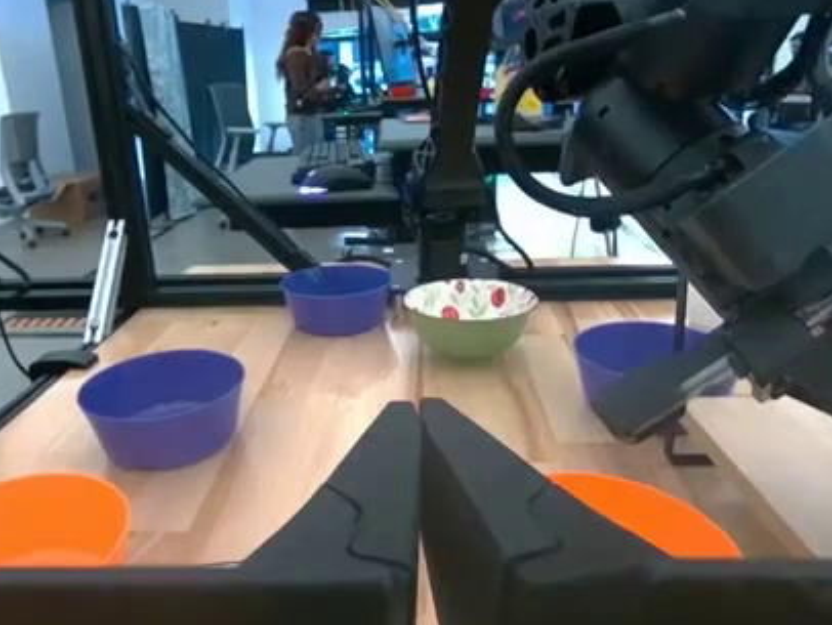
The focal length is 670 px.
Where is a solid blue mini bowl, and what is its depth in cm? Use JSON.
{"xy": [335, 296], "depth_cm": 73.3}
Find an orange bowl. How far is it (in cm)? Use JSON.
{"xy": [44, 521], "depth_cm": 36.1}
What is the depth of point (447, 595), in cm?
8.2
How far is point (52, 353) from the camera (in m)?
0.646
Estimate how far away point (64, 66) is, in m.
4.575
